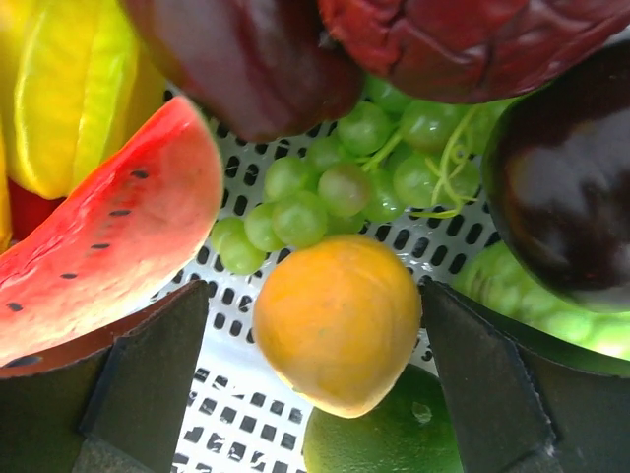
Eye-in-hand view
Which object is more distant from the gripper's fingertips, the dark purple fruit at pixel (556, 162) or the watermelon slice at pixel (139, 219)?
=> dark purple fruit
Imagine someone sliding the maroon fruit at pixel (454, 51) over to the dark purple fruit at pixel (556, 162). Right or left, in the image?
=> right
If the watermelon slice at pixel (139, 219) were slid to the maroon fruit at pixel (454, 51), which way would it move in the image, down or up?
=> up
